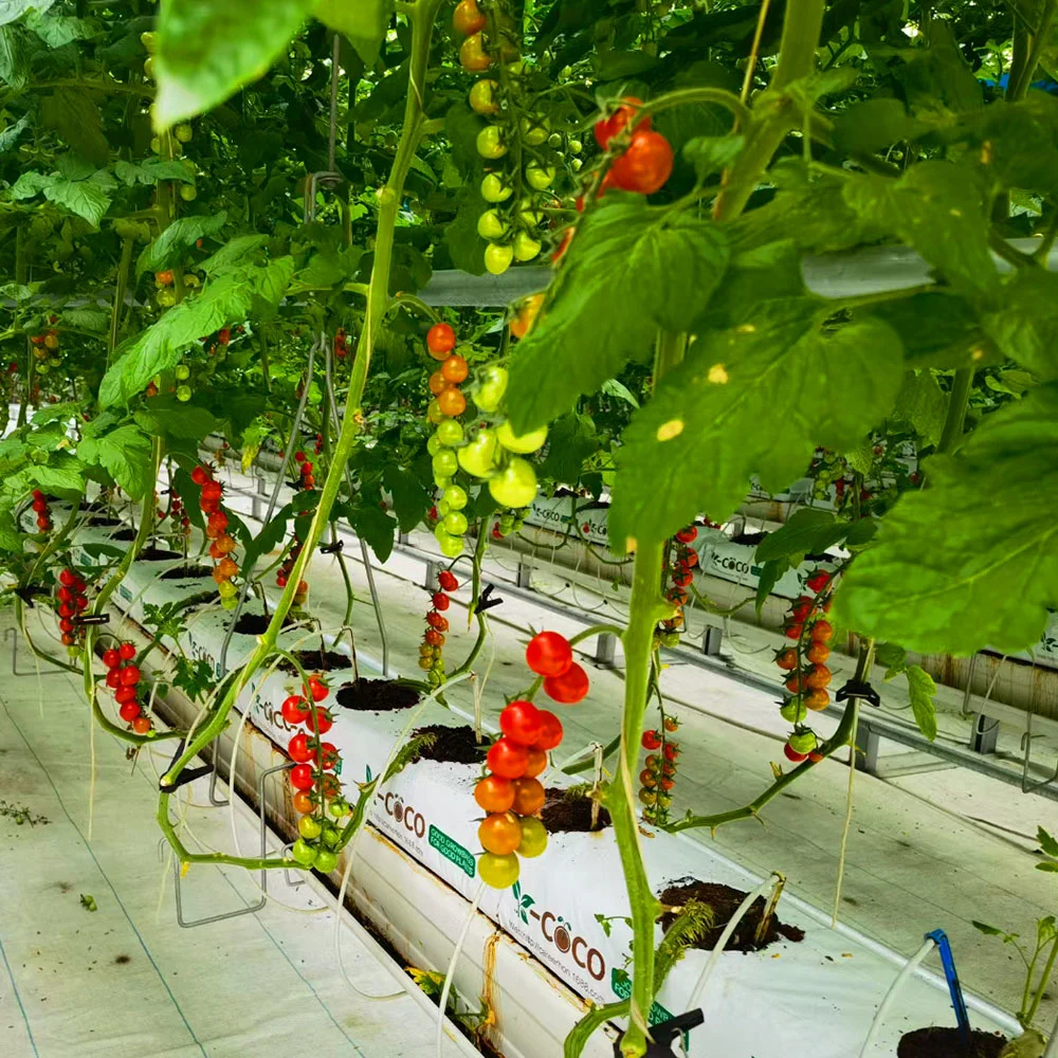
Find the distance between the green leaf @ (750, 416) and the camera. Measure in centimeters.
69.8 centimeters
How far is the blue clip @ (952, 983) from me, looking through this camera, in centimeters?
121.0 centimeters
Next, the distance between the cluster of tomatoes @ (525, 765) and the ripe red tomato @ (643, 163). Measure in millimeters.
375 millimeters
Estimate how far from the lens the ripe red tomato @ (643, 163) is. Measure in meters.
0.747 meters
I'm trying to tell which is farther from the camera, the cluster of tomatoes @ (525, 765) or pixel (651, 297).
the cluster of tomatoes @ (525, 765)
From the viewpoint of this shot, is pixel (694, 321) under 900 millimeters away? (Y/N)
Y
